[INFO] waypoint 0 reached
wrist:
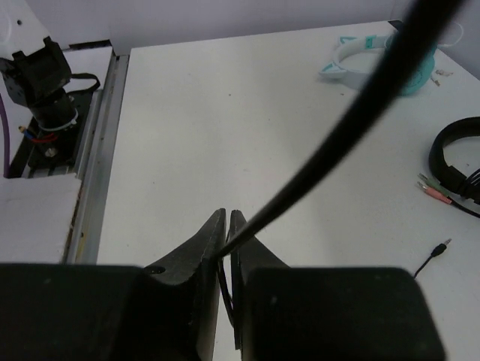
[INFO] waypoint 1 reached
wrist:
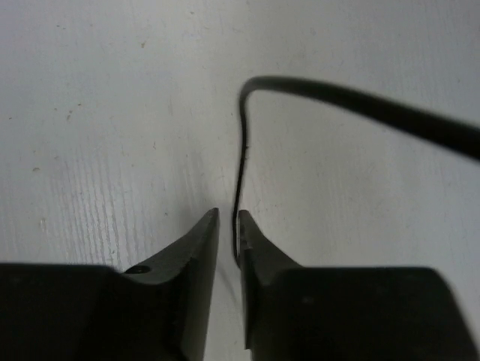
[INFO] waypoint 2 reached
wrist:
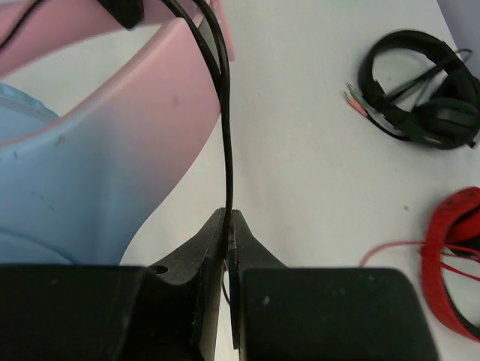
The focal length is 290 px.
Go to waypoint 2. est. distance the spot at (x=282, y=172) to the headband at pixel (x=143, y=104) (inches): 13
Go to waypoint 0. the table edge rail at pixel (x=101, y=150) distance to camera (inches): 19
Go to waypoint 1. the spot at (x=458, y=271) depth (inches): 8
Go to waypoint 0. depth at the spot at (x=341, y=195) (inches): 16
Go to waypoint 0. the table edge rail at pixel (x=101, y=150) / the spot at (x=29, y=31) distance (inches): 7
